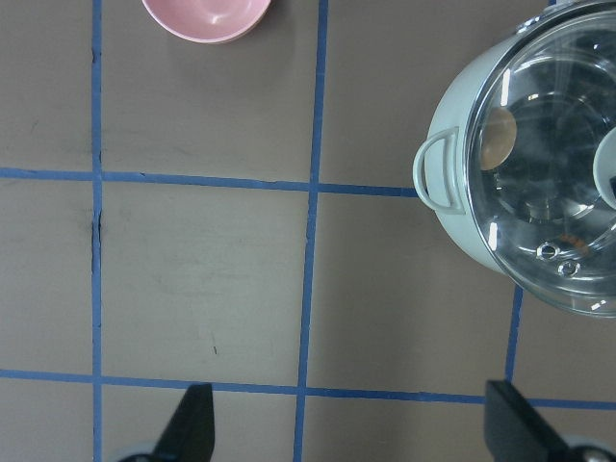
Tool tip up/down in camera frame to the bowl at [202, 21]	up
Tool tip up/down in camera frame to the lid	up
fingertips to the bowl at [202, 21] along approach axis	0.324 metres
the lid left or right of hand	right
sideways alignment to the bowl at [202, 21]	left: 0.124 metres
